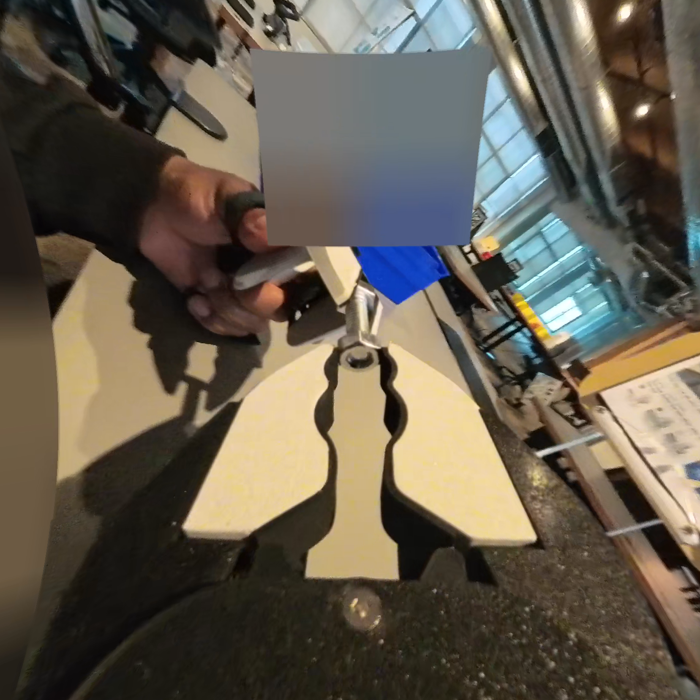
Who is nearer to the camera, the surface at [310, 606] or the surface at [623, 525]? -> the surface at [310, 606]
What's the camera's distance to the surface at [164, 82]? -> approximately 47.4 cm
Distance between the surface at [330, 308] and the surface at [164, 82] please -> approximately 48.2 cm
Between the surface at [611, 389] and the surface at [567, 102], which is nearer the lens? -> the surface at [611, 389]
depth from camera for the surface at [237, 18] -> approximately 147.2 cm
